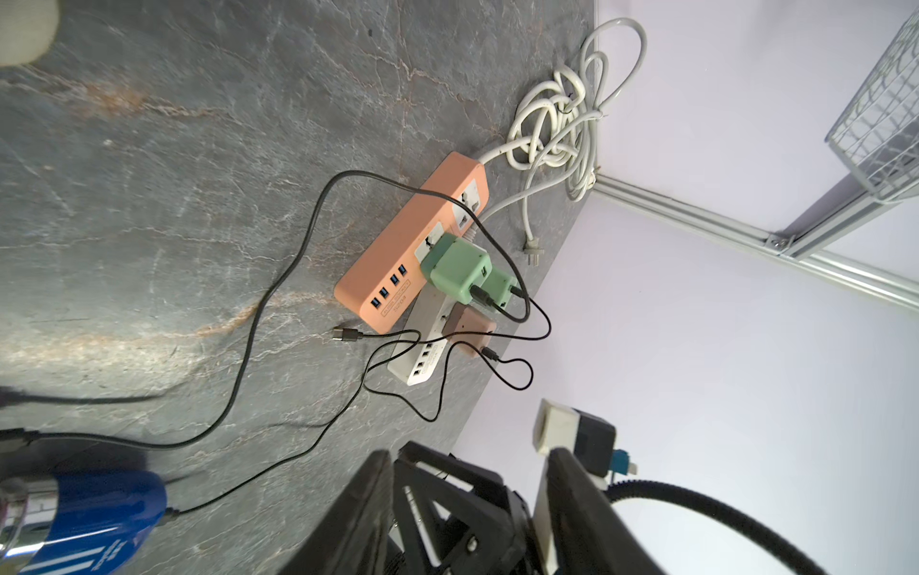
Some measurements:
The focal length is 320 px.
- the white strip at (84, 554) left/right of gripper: Left.
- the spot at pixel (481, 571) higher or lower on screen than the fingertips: Lower.
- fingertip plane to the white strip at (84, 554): 18 mm.
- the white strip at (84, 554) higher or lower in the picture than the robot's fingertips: Lower.
